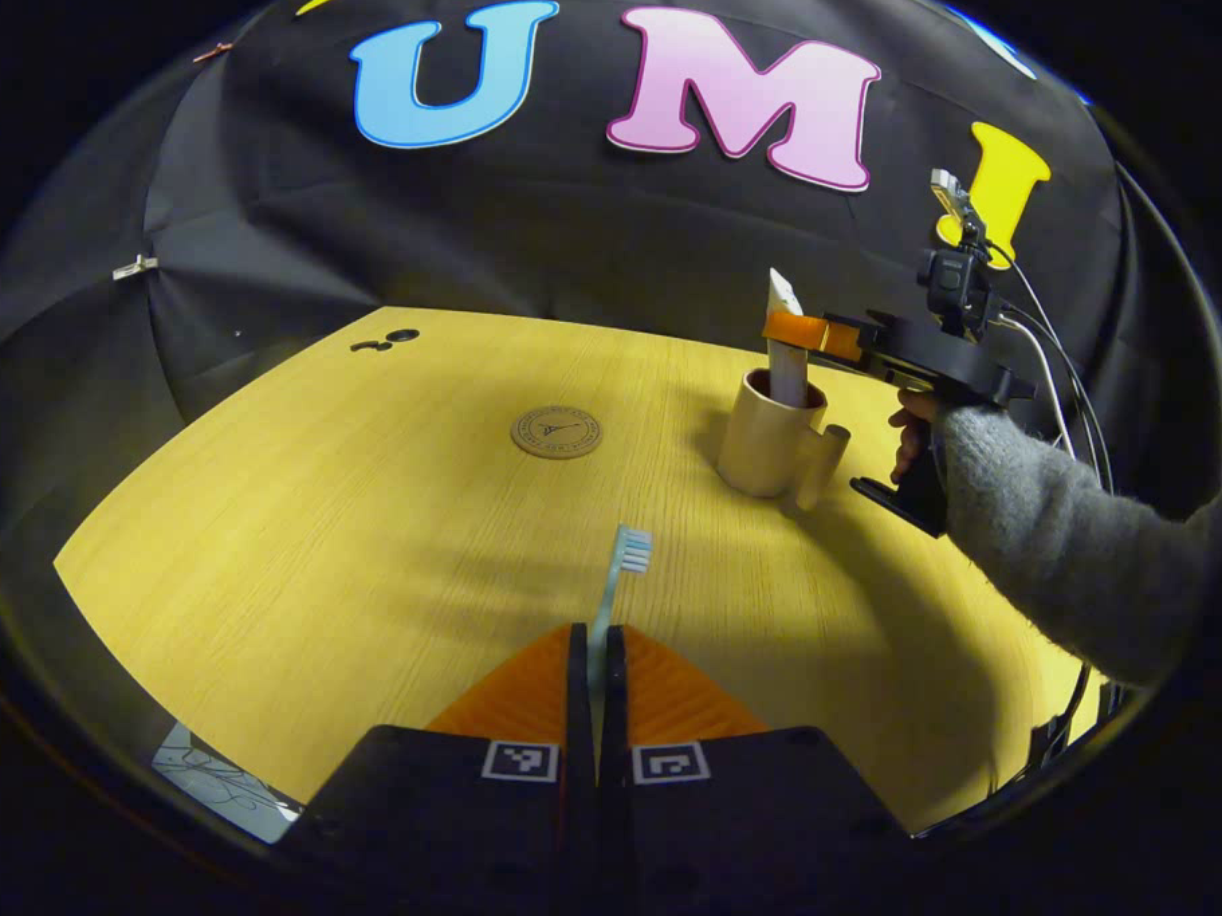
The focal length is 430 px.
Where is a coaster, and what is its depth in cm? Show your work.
Pixel: (554, 432)
Edges: (510, 432), (601, 432)
Size in pixels = 601 - 510 = 91 px
Actual size ≈ 9.4 cm
Distance = focal length · actual size / size in pixels = 430 · 9.4 / 91 = 44.4 cm
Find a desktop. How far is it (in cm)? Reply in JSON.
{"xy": [307, 541], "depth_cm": 27.5}
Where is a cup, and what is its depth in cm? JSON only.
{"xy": [770, 433], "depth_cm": 34.3}
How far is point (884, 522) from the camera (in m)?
0.365
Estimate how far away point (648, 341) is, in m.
0.671
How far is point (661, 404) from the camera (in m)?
0.510
